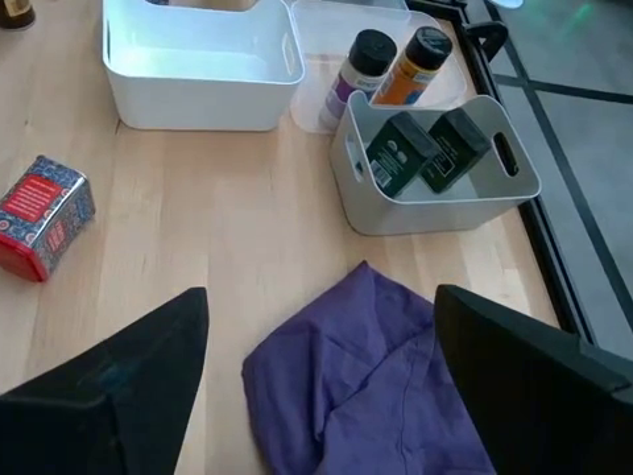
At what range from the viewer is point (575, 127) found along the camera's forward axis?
2.41 m

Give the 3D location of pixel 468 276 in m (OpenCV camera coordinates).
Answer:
(0.167, 0.043, 0.488)

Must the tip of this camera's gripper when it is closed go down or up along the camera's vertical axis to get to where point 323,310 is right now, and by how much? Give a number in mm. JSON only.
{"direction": "down", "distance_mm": 46}

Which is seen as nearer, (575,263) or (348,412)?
(348,412)

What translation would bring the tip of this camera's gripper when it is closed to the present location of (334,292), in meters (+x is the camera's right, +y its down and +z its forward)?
(0.016, 0.033, 0.292)

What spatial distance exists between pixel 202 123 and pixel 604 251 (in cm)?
205.7

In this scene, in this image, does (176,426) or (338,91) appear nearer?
(176,426)

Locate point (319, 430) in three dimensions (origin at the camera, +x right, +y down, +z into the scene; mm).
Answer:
(2, 154, 340)

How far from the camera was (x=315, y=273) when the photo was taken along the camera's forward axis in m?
0.43

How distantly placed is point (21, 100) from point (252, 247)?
0.29 m

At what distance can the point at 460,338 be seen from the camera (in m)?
0.10

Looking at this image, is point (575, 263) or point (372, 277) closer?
point (372, 277)

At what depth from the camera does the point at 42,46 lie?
0.46 meters

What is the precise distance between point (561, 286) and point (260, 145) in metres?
0.37

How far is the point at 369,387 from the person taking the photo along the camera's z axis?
37.3 centimetres

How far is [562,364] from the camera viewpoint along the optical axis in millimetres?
67

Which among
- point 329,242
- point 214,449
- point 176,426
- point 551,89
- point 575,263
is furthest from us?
point 551,89

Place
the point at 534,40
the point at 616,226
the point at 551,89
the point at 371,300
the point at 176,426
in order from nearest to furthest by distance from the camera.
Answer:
the point at 176,426, the point at 371,300, the point at 616,226, the point at 551,89, the point at 534,40

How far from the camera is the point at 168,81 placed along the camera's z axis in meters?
0.38

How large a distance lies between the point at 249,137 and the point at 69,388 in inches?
17.85

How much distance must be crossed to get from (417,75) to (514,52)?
2567 mm

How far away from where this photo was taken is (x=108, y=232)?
1.258 feet

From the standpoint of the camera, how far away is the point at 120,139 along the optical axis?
1.427 ft

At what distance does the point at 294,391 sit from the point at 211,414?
71 mm

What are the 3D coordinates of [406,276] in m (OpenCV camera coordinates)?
(0.094, 0.041, 0.463)

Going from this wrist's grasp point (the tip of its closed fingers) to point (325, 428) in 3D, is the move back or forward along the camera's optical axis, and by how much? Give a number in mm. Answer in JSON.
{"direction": "forward", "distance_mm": 233}

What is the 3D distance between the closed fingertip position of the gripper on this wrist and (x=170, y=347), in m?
0.04
